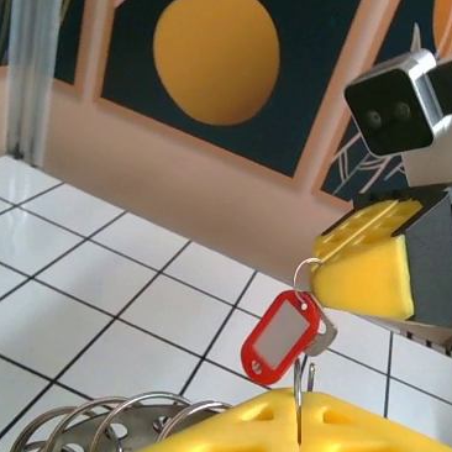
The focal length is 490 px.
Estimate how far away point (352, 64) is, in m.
0.620
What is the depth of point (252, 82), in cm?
65.7
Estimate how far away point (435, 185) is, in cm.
22.5
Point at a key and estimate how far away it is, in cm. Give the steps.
Location: (277, 334)
Edges: (251, 380), (311, 296)
Size in the image = √((311 - 251)² + (380 - 296)²) = 103 px
True size ≈ 3.9 cm
Depth = focal length × true size / size in the image = 490 × 3.9 / 103 = 18.6 cm
